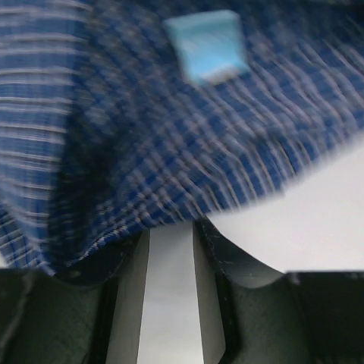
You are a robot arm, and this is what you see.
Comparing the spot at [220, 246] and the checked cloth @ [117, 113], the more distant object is the checked cloth @ [117, 113].
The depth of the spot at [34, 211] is 11 cm.
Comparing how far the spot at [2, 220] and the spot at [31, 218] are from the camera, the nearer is the spot at [31, 218].
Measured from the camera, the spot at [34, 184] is 11 cm away.
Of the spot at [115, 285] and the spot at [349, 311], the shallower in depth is the spot at [349, 311].
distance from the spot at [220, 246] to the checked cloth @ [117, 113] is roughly 7 cm
